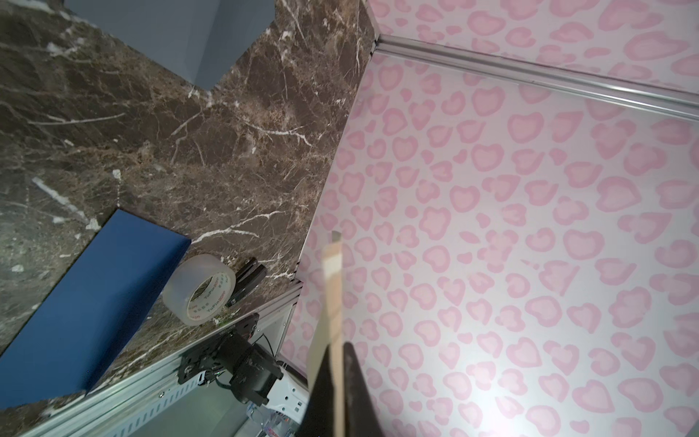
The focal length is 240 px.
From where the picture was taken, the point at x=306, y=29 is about 0.406 m away.
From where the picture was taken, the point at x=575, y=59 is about 0.483 m away.
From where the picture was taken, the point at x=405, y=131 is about 0.688 m away.
